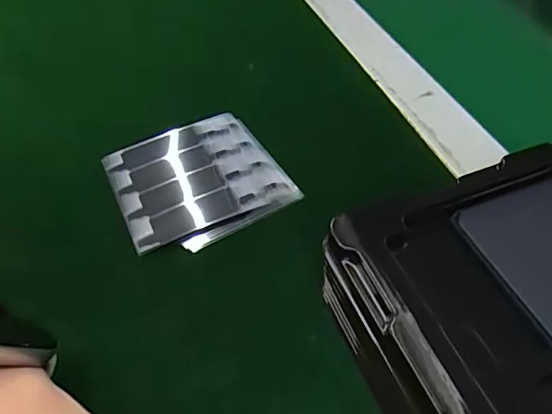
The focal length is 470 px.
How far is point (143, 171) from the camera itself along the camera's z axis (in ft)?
0.981

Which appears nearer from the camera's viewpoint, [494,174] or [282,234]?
[494,174]

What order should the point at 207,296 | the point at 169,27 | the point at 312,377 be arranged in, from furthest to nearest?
1. the point at 169,27
2. the point at 207,296
3. the point at 312,377

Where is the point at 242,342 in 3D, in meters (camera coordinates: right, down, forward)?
(-0.016, 0.066, 0.229)

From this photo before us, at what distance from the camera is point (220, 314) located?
0.789 feet

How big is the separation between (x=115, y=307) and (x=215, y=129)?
0.447 feet

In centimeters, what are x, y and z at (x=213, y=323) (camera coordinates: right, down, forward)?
(-3.1, 5.8, 23.7)

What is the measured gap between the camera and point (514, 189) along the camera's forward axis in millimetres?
212

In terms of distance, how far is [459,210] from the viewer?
0.208 meters

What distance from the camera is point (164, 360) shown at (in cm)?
22.3

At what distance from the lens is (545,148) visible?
0.220m

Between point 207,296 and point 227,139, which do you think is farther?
point 227,139

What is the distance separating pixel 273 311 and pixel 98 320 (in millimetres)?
86

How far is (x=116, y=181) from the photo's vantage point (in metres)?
0.294

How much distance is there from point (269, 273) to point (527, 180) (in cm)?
13.5

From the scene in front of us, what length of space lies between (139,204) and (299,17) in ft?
0.953

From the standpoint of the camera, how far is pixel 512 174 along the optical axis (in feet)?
0.708

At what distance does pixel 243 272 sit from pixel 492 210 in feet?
0.420

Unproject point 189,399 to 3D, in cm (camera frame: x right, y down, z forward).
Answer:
(-3.8, 8.5, 21.0)

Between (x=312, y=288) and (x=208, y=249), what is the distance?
62 mm

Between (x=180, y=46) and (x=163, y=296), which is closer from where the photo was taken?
(x=163, y=296)

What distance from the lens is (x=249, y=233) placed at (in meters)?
0.268

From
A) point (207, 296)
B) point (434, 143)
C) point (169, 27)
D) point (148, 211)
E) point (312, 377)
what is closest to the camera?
point (312, 377)
